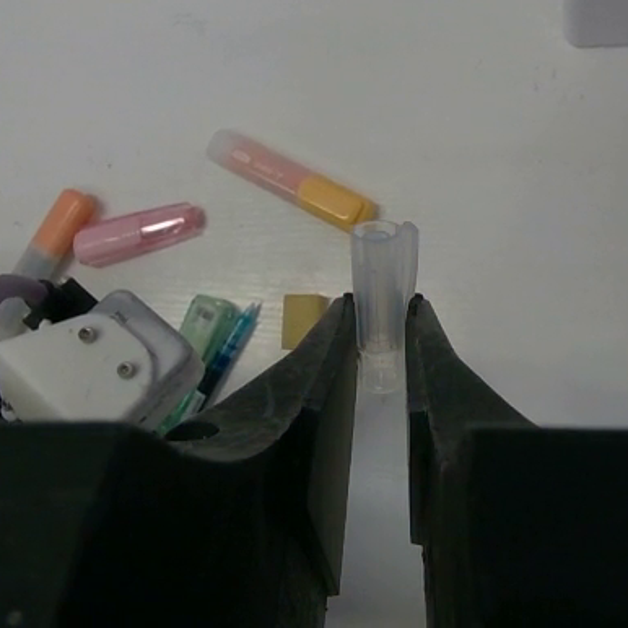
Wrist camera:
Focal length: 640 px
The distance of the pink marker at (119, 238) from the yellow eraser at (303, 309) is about thirteen centimetres.
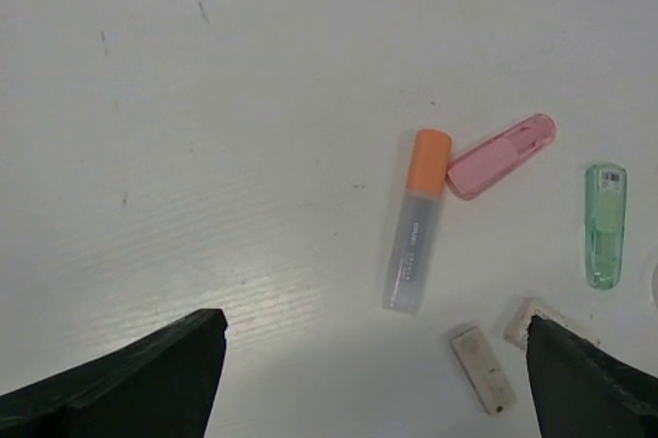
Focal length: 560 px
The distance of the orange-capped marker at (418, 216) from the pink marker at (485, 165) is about five centimetres.
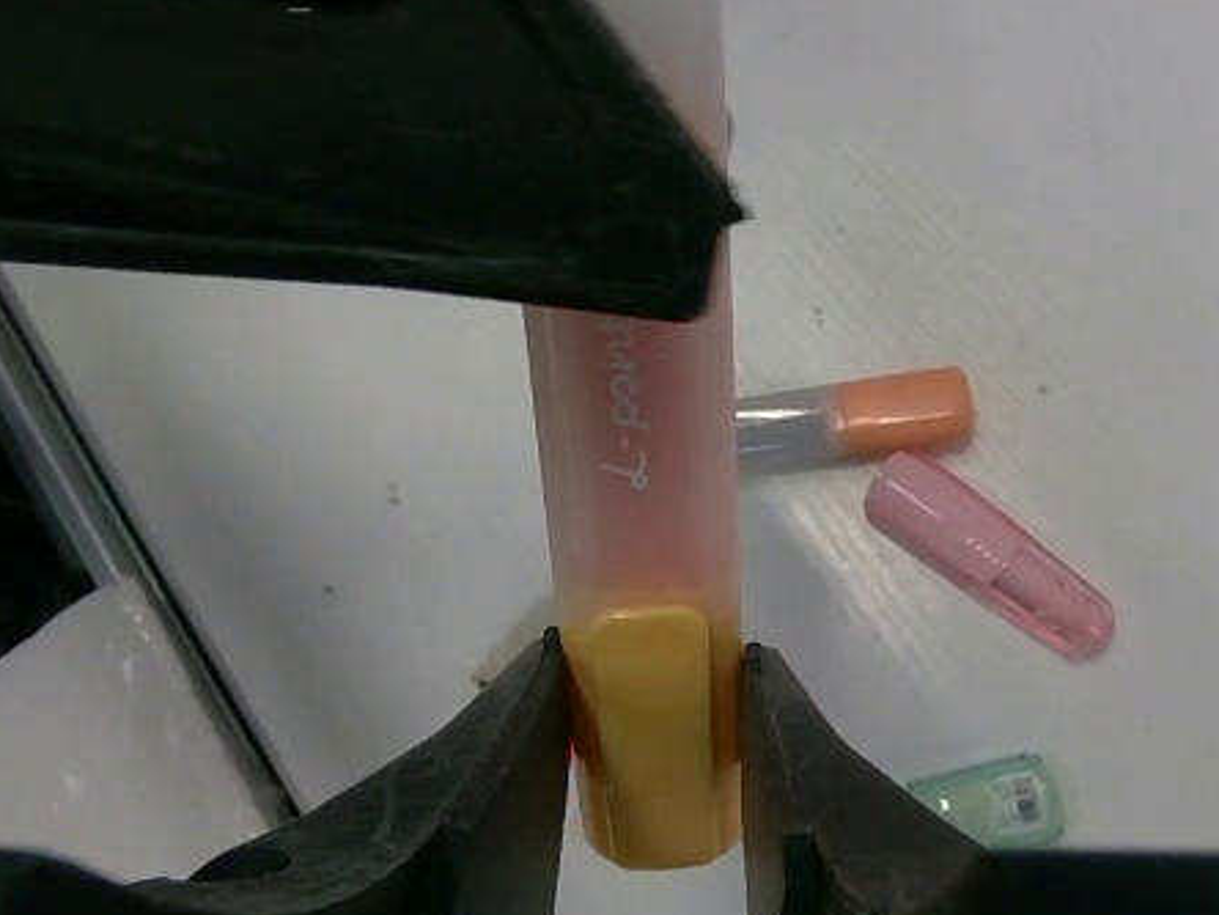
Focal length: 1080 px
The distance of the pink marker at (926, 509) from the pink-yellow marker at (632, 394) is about twenty-two centimetres.
